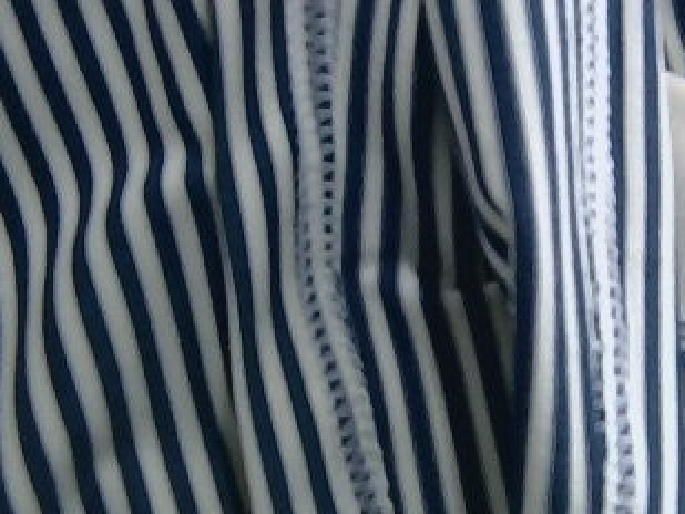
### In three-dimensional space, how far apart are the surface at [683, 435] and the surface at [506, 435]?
2.6 cm

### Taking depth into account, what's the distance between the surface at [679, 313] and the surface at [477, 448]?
3.7 cm

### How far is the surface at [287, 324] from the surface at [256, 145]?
2.7 cm

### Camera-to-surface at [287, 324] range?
15.0 cm

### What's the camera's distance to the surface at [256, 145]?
15.3 cm

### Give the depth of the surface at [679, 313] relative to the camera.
15.0 cm

